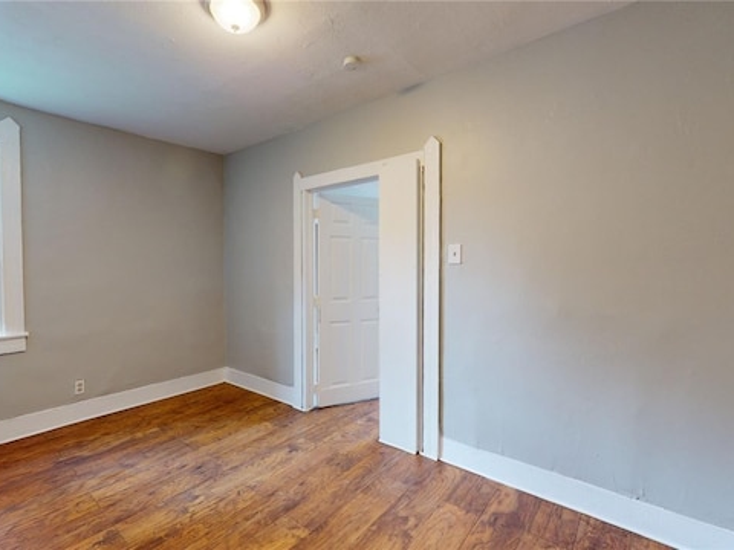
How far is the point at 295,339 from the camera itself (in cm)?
345

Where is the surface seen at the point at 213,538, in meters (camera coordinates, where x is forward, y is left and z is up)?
(1.76, 0.73, -1.24)

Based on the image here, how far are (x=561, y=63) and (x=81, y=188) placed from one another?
3458 mm

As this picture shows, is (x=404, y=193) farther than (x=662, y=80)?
Yes

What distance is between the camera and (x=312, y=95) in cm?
270

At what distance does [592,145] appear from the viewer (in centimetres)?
211

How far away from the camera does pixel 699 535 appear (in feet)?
6.28

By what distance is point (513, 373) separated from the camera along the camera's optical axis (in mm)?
2369

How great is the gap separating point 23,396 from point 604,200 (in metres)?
3.98

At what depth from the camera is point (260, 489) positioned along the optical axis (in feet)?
7.13

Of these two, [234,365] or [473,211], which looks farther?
[234,365]

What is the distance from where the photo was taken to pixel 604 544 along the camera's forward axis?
6.33 ft

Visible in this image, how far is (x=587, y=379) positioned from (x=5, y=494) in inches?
127

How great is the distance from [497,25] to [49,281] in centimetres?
345

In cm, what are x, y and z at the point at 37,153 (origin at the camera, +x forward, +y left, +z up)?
(266, 250, 92)

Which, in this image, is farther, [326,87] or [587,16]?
[326,87]

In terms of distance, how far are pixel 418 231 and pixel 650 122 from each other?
126 cm

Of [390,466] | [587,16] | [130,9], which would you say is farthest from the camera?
[390,466]

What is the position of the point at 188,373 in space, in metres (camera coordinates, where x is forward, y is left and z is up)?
(3.71, 1.81, -0.99)

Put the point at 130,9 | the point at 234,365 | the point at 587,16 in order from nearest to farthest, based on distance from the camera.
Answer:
1. the point at 130,9
2. the point at 587,16
3. the point at 234,365

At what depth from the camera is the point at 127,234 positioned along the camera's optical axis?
3236 mm

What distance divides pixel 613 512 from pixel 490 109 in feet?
7.32

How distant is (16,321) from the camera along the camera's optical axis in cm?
256
